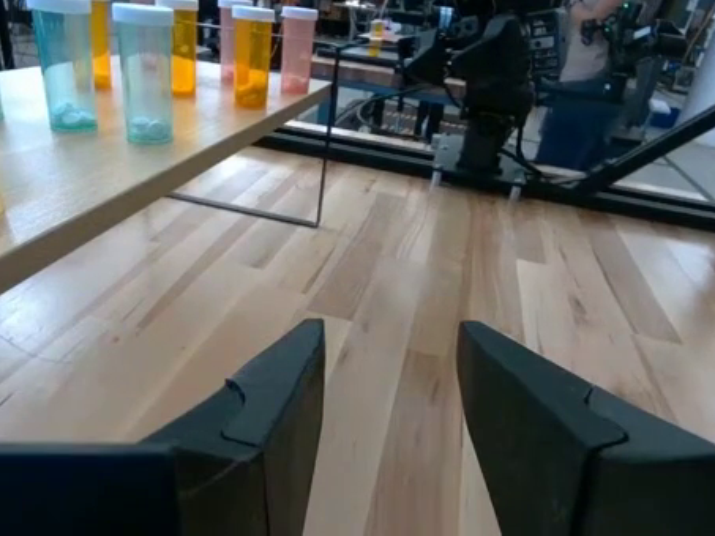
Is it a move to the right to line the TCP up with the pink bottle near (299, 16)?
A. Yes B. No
B. No
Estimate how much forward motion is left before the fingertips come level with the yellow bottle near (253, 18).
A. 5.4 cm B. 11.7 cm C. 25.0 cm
C. 25.0 cm
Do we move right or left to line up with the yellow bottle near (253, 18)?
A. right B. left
B. left
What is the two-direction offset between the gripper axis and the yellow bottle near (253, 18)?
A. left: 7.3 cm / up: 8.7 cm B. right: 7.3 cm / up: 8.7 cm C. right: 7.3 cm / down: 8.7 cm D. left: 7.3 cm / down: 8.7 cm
A. left: 7.3 cm / up: 8.7 cm
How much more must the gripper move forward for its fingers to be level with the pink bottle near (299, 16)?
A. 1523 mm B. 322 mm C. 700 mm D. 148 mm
B. 322 mm
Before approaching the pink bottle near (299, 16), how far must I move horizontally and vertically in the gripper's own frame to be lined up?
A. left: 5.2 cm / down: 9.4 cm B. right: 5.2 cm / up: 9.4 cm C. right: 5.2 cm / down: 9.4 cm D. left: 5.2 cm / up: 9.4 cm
D. left: 5.2 cm / up: 9.4 cm
